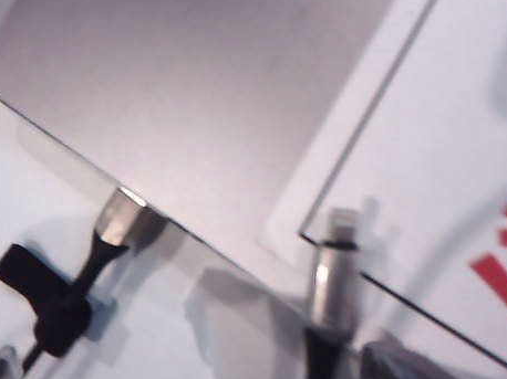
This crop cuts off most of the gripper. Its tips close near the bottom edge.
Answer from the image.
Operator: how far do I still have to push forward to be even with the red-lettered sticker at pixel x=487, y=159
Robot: 2.8 cm
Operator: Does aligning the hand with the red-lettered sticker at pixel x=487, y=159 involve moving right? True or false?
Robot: true
